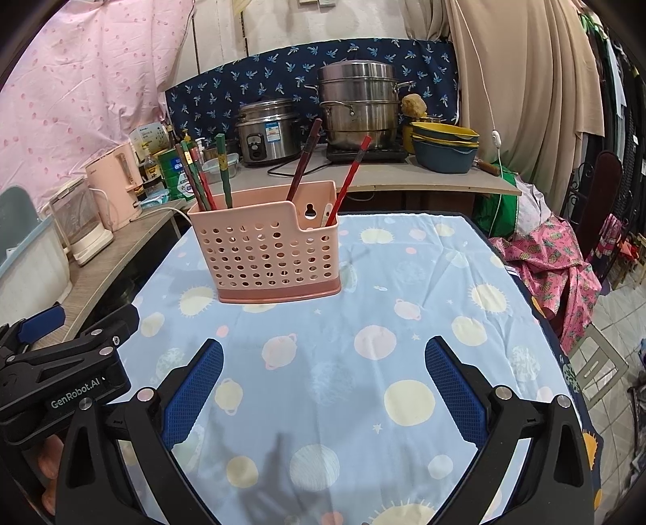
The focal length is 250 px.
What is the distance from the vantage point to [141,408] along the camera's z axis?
0.05 meters

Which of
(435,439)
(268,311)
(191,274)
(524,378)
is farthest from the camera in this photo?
(191,274)

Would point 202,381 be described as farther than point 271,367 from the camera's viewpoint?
No

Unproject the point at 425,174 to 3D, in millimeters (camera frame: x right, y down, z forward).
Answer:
(311, -299, 687)

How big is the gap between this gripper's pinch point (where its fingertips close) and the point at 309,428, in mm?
140

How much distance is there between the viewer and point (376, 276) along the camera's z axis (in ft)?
1.22

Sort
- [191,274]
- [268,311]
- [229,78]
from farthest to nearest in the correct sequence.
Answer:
[229,78] > [191,274] > [268,311]

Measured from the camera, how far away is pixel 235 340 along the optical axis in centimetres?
29.7

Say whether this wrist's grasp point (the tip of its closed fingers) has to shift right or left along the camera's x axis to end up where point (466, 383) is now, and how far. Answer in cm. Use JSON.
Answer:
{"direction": "right", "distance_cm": 4.7}

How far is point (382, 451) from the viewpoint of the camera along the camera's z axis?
183 millimetres

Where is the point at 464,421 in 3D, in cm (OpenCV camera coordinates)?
(4.7, 5.1, 6.4)

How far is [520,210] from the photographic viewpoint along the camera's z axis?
0.69 meters

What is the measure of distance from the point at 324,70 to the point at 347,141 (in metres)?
0.28

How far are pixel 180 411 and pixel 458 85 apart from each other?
1284 mm

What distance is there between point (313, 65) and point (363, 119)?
0.48m

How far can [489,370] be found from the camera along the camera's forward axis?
0.23 m

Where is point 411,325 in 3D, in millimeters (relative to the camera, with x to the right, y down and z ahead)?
(107, 67, 292)

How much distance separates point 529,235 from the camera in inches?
25.82

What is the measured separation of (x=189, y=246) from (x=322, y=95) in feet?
2.15

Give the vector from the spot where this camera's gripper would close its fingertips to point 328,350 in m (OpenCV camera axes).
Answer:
(0.003, 0.054, 0.149)

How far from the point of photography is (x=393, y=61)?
80.5 cm

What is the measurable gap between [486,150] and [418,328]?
1.06 meters

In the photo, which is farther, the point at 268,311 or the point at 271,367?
the point at 268,311

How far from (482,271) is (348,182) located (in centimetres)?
26.4

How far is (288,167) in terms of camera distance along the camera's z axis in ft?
2.73

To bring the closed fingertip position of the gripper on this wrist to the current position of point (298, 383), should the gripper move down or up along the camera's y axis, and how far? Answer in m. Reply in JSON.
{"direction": "down", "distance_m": 0.083}

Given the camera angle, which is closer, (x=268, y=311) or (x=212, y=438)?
(x=212, y=438)
